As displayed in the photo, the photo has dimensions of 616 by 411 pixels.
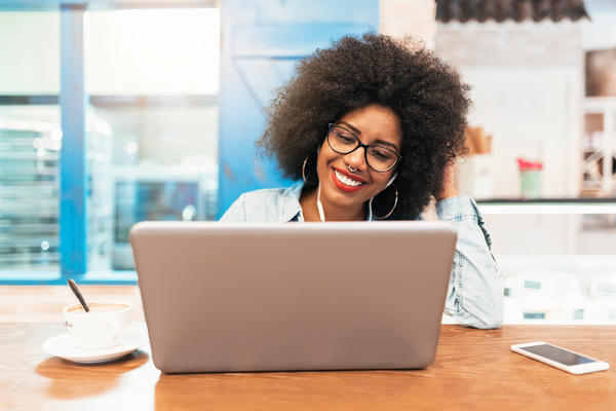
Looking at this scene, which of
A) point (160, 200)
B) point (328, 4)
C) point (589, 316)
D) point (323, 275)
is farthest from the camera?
point (160, 200)

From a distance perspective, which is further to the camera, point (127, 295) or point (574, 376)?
point (127, 295)

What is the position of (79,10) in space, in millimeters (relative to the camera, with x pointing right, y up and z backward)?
(-1385, 1180, -2971)

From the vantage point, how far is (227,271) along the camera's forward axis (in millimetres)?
643

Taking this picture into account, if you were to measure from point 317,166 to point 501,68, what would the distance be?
395 cm

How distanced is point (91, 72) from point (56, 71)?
1.84ft

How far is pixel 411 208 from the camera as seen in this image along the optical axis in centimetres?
159

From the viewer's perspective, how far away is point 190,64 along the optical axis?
4.85 metres

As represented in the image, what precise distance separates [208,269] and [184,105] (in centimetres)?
513

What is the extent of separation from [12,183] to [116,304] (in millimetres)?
4092

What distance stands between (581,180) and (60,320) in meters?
4.70

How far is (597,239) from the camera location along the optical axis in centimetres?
504

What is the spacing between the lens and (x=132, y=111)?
19.0 feet

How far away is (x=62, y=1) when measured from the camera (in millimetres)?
2881

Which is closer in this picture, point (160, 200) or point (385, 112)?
point (385, 112)

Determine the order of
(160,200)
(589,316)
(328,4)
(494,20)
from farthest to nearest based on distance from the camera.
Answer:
(160,200) > (494,20) > (328,4) > (589,316)

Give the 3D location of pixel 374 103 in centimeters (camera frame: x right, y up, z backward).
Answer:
(19, 29, -140)

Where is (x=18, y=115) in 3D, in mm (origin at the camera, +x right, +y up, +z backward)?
(-2429, 755, -4117)

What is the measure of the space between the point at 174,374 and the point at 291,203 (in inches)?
32.8

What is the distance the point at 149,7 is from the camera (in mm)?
2865

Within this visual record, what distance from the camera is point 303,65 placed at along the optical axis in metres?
1.54

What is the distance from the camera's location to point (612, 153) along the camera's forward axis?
16.1 ft
